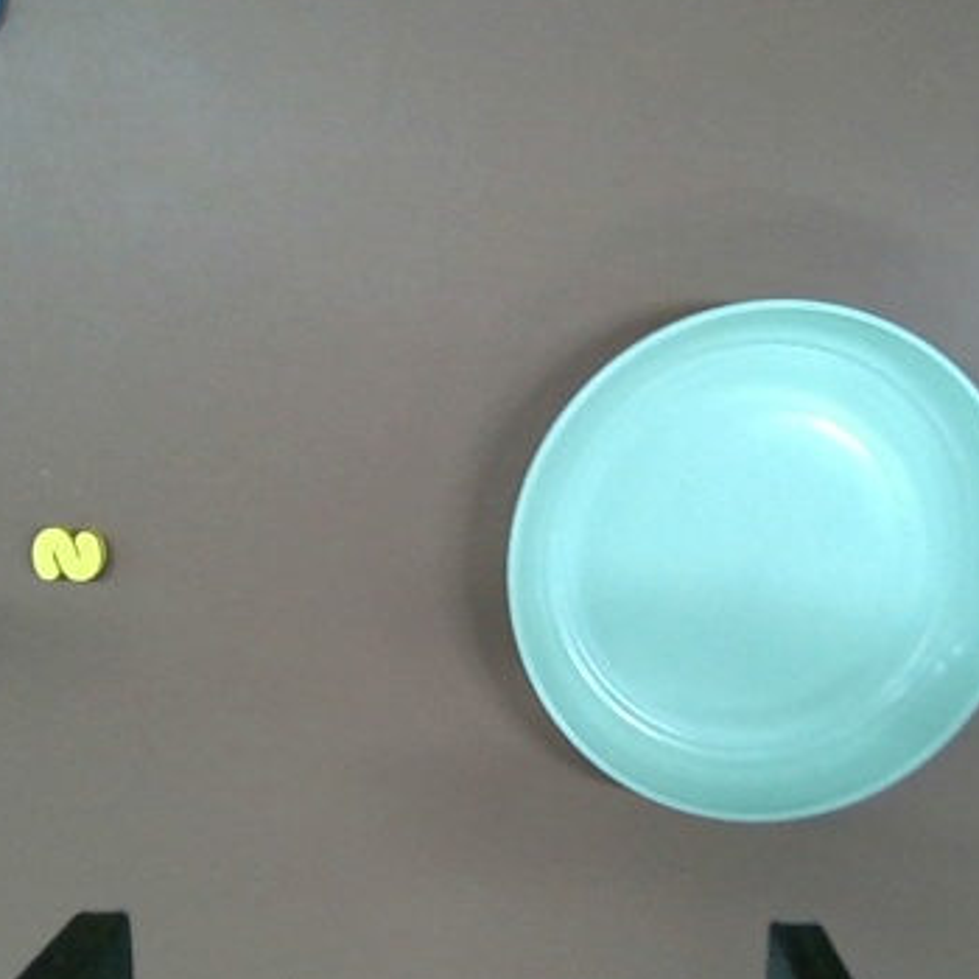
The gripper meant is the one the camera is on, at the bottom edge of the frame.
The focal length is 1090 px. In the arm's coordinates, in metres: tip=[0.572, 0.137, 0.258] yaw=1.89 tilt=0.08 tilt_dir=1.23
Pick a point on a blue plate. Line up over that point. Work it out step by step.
Blue plate: at (776, 530)
Where the gripper would land: (451, 592)
Gap right in the image ~ 0.126 m
Gap up in the image ~ 0.022 m
Image right, in the arm's axes = (cos(yaw), sin(yaw)) = (cos(1.89), sin(1.89)) = (-0.314, 0.949)
Image up, in the arm's axes = (-sin(yaw), cos(yaw)) = (-0.949, -0.314)
Move = gap right * image right + gap up * image up = 0.126 * (-0.314, 0.949) + 0.022 * (-0.949, -0.314) = (-0.060, 0.113) m
New position = tip + move = (0.572, 0.137) + (-0.060, 0.113) = (0.512, 0.250) m
Distance to move = sqrt((-0.060)**2 + 0.113**2) = 0.128 m
Lined up to begin with (within 0.02 m)? 0.128 >= 0.02, so no
